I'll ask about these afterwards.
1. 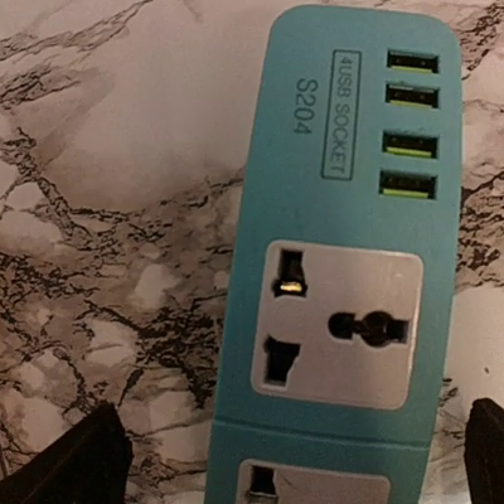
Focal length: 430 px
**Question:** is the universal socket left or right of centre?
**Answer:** Right.

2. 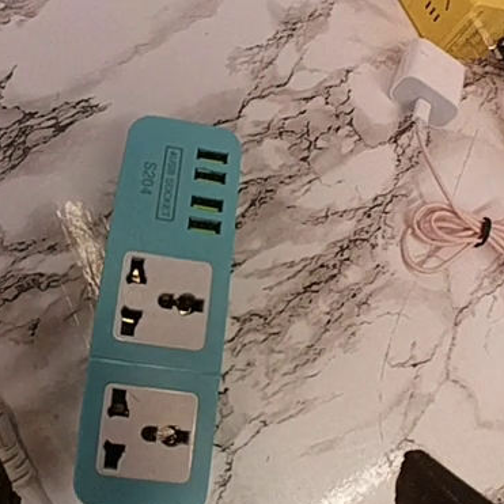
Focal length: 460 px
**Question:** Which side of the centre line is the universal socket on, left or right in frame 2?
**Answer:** Left.

